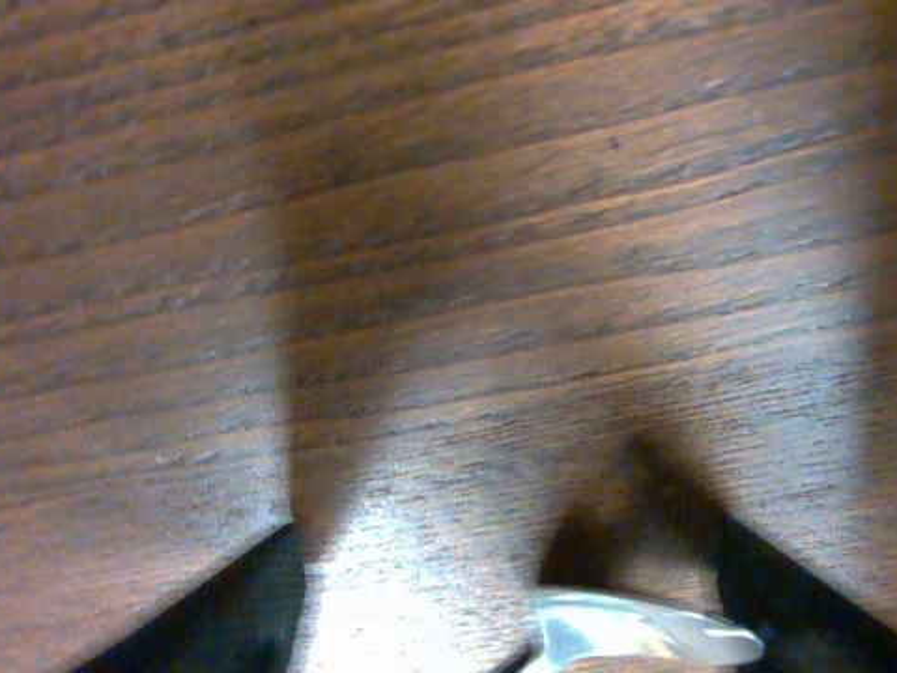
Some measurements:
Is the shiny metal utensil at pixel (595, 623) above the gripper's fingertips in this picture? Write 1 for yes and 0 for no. 0
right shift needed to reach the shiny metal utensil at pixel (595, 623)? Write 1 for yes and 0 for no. 1
